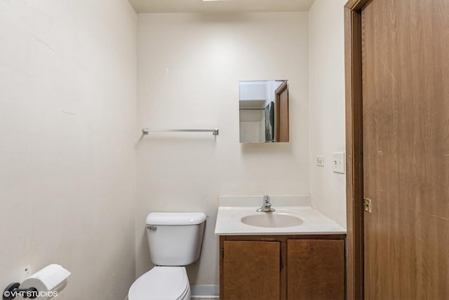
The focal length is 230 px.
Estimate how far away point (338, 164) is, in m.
1.368
